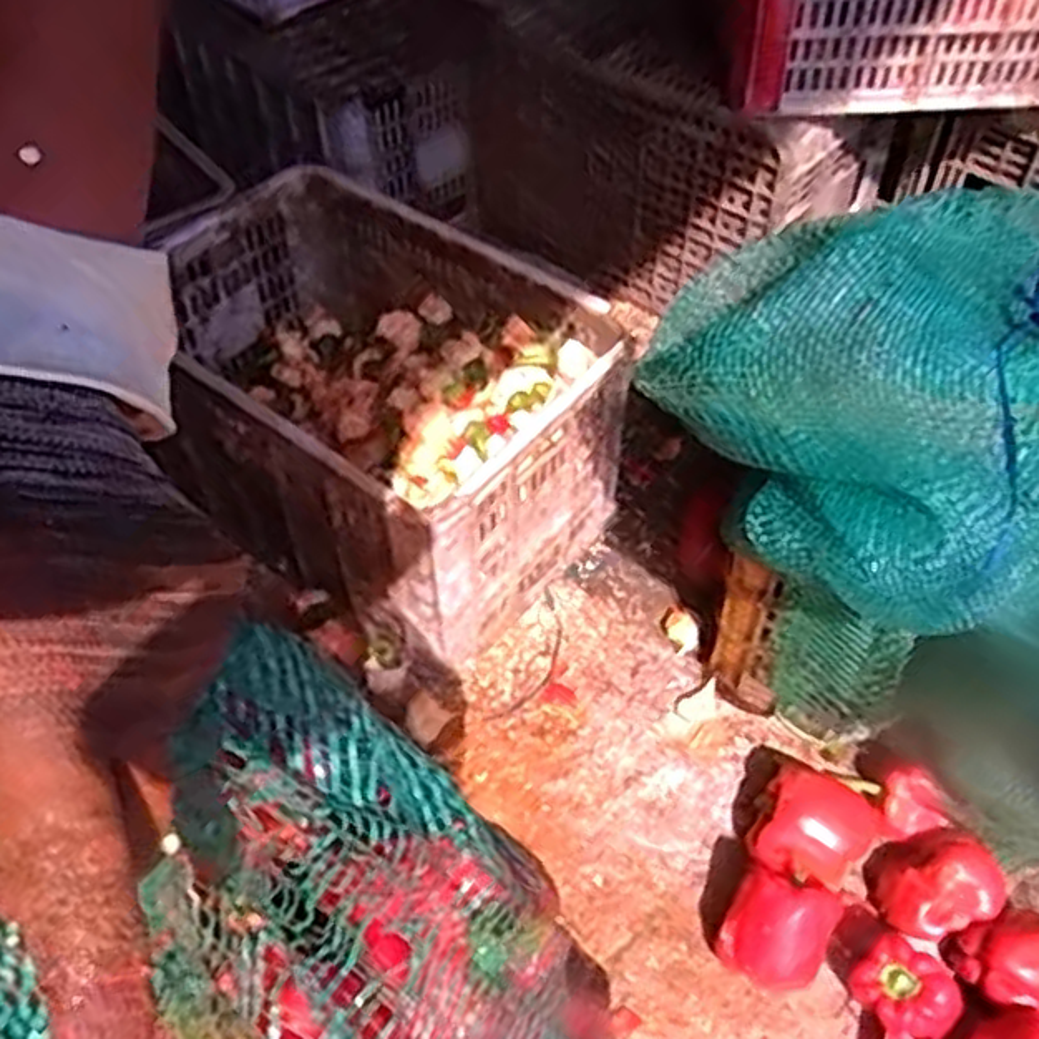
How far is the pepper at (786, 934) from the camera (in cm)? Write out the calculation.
Opposite edges: (799, 883), (756, 985)
True size ≈ 9.8 cm
Size in pixels = √((799 − 756)² + (985 − 883)²) = 111 px
Focal length ≈ 1020 px
Distance = focal length × true size ÷ size in pixels = 1020 × 9.8 ÷ 111 = 90.1 cm
